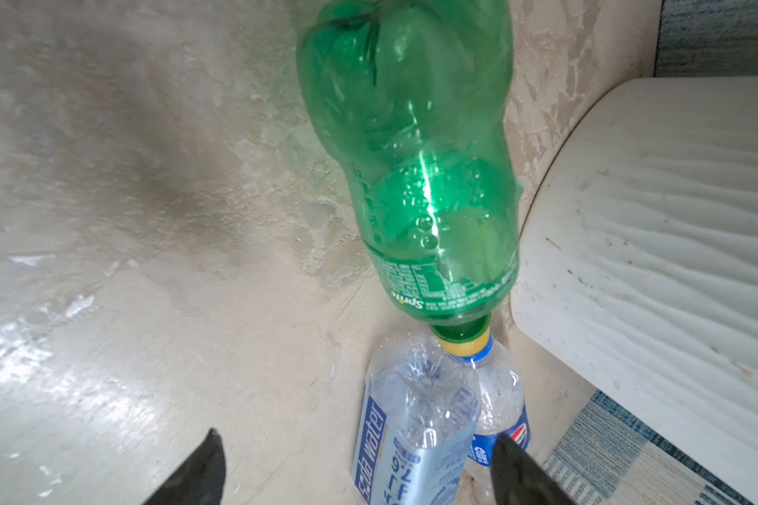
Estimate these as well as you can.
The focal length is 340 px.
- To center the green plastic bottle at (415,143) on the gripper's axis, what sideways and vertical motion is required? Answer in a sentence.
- For a straight-on approach to the green plastic bottle at (415,143), shift the end effector 1.7 cm to the right and 7.1 cm up.
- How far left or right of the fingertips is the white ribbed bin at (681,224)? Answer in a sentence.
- The horizontal offset in the image from the tool tip to the white ribbed bin at (681,224) is 17.2 cm to the right.
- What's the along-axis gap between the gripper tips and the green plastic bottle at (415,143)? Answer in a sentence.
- The remaining forward travel before the fingers are even with the green plastic bottle at (415,143) is 3.2 cm.
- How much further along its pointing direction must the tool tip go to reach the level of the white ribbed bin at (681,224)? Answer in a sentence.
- Projected onto the approach axis, the distance from the fingertips to the white ribbed bin at (681,224) comes to 10.3 cm.
